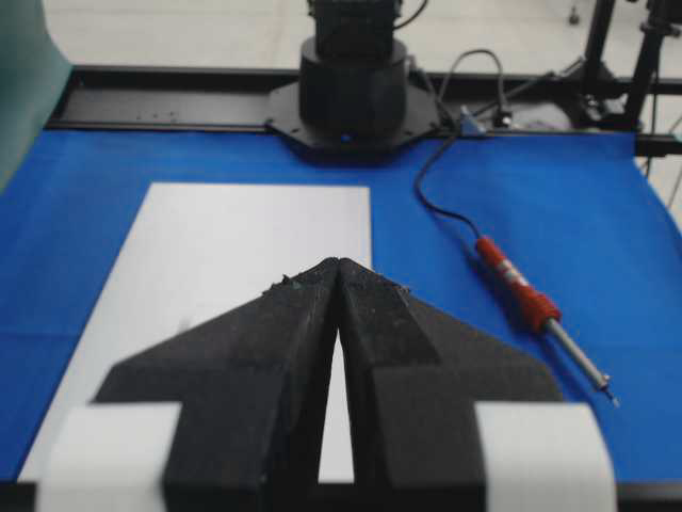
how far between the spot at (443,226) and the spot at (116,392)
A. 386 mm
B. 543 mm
B
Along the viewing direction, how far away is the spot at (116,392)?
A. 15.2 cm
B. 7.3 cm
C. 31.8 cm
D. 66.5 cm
B
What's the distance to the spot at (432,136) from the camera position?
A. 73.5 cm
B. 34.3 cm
A
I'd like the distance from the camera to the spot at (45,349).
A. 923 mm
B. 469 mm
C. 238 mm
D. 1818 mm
B
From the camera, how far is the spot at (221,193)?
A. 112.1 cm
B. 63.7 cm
B
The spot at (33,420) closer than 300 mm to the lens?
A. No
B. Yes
A
